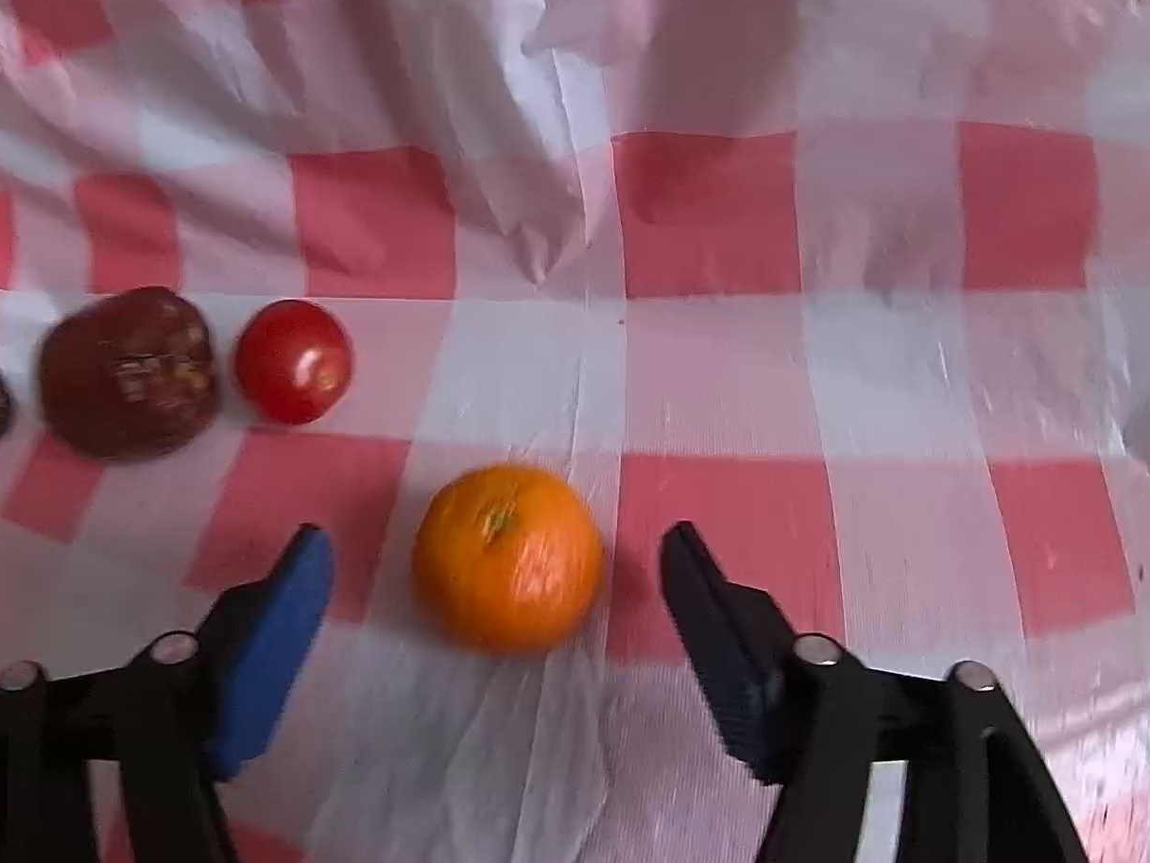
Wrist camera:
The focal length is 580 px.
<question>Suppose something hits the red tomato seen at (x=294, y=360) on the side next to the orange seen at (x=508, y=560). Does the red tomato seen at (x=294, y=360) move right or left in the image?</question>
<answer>Left.</answer>
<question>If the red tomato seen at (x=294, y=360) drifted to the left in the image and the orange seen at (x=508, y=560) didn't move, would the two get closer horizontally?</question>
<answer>No.</answer>
